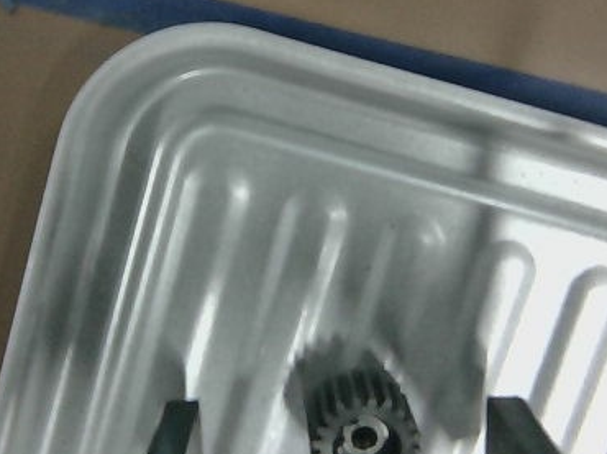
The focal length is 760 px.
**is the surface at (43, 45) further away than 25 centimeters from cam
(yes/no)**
No.

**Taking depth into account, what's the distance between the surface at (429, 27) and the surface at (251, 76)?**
3.5 centimeters.

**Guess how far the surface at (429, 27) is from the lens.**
14.4 centimeters.

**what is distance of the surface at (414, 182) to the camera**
14.8 centimeters.

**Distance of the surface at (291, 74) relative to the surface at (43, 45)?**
4.8 centimeters.

